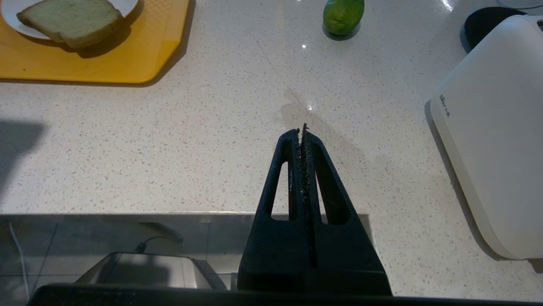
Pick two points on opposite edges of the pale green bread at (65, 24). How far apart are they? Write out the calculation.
True size: about 14.2 cm
Endpoints: (23, 24), (120, 24)
Apparent size = 120 - 23 = 97 px
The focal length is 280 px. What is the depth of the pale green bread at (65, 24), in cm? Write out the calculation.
Distance = focal length * true size / apparent size = 280 * 14.2 / 97 = 41.0 cm
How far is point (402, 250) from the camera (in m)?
0.313
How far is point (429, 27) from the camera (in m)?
0.507
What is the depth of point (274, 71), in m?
0.424
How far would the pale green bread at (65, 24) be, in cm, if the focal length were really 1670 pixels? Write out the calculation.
Distance = focal length * true size / apparent size = 1670 * 14.2 / 97 = 244.5 cm
